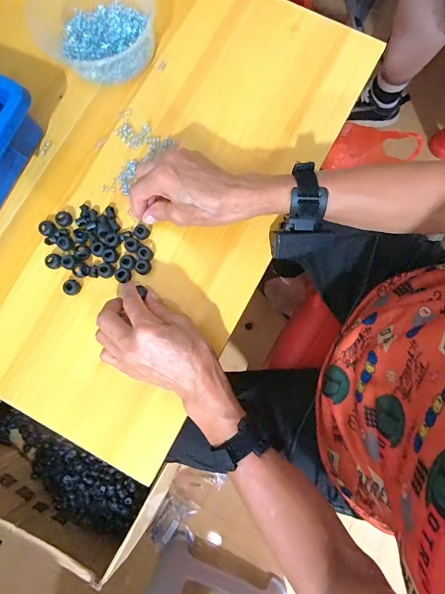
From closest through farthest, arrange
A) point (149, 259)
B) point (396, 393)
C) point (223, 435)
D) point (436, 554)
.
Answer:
point (436, 554) < point (396, 393) < point (223, 435) < point (149, 259)

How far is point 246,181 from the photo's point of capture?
0.319m

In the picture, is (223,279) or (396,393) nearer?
(396,393)

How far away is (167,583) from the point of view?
0.655m

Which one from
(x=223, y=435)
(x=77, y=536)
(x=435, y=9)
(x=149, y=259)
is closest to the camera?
(x=223, y=435)

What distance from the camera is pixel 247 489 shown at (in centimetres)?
29.9

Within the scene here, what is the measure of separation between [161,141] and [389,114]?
0.675 meters

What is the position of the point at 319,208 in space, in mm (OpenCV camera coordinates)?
(96, -86, 316)

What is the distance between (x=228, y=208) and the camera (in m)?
0.321

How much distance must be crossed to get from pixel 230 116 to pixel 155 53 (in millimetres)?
114

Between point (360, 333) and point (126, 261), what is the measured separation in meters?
0.268

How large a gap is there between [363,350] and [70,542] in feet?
2.076

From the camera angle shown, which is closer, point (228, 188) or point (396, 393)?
point (396, 393)

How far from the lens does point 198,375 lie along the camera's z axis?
0.312 m

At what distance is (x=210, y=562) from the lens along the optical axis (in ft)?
2.324

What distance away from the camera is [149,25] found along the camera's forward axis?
397mm

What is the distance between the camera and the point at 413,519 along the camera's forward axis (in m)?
0.199

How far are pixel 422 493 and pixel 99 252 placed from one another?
0.361 m

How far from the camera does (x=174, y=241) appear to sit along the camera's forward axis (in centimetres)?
38.7

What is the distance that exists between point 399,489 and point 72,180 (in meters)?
0.444

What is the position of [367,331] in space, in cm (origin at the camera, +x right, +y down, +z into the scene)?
(15.8, 3.7, 34.8)

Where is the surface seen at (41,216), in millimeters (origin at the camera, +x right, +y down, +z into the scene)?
(-201, -91, 402)
